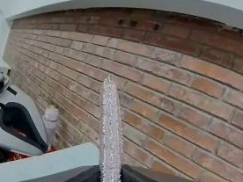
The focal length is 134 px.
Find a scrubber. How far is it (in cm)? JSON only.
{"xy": [109, 138], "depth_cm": 11.4}
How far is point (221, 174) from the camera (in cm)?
34.8
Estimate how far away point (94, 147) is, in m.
0.632
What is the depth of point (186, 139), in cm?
42.9
